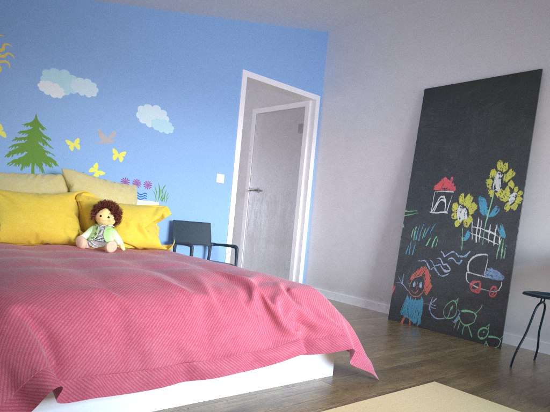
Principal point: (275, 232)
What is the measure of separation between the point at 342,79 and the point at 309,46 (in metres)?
0.50

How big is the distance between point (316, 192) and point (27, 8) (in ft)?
9.99

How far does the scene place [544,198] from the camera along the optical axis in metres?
3.38

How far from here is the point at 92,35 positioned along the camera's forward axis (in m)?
3.55

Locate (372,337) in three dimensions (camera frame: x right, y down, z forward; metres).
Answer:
(0.68, 0.73, 3.31)

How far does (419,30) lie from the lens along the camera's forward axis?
4248mm

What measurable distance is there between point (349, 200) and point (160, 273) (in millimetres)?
2923

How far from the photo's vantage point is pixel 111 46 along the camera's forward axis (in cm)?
365

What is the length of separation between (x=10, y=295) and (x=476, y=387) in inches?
84.3

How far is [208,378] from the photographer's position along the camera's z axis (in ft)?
5.83

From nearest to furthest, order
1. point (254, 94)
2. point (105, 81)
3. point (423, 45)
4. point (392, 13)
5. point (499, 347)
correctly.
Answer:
point (499, 347)
point (105, 81)
point (423, 45)
point (392, 13)
point (254, 94)

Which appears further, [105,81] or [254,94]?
[254,94]

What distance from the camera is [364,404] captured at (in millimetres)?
1999

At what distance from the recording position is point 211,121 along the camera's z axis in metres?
4.27

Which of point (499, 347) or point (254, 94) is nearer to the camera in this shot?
point (499, 347)

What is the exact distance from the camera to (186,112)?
4.10m

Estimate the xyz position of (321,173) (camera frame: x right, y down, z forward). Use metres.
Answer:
(0.50, -0.63, 5.08)

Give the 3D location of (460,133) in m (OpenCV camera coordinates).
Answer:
(1.49, -0.79, 3.81)

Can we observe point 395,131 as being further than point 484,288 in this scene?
Yes

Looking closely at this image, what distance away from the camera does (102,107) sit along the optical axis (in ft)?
12.0

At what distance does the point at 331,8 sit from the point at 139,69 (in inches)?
70.7

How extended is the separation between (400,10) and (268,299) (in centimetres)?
352

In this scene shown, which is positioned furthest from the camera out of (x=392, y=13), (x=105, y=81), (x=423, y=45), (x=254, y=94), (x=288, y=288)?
(x=254, y=94)
